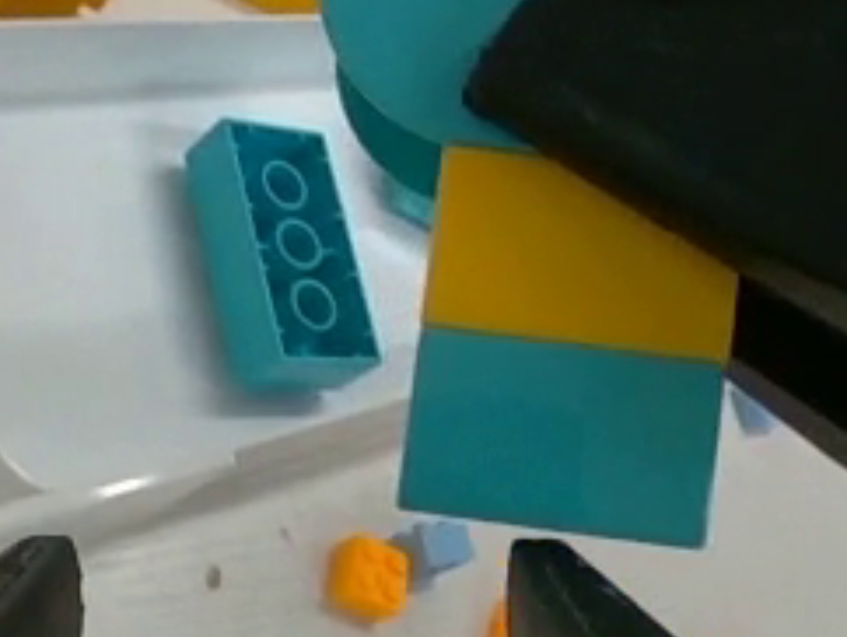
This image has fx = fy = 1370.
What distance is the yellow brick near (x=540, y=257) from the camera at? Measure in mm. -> 142 mm
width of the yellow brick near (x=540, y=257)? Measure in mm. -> 16 mm
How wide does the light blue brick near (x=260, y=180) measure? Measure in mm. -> 38 mm
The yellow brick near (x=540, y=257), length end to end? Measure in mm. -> 31 mm
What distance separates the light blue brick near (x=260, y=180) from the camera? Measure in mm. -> 331 mm
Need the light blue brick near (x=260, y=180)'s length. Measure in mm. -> 67 mm
